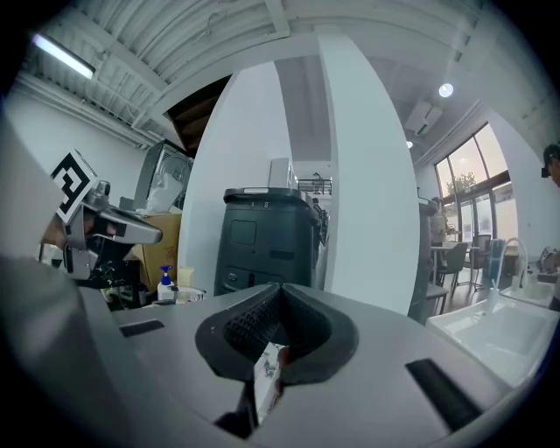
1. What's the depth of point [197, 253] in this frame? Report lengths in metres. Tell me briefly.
From the lens, point [197, 253] is about 0.77 m away.
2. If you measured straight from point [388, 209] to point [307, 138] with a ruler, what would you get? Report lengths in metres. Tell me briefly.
The segment joining point [388, 209] and point [307, 138] has a length of 5.57 m.
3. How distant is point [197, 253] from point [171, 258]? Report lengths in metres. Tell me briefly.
As the crow flies, point [171, 258] to point [197, 253] is 0.18 m.
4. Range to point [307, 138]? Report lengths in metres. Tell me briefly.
Looking through the camera, point [307, 138] is about 4.73 m away.
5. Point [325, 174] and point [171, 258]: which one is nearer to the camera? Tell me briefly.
Of the two, point [325, 174] and point [171, 258], the one nearest the camera is point [171, 258].
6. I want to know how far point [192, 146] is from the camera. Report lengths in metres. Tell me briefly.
The depth of point [192, 146] is 1.86 m.
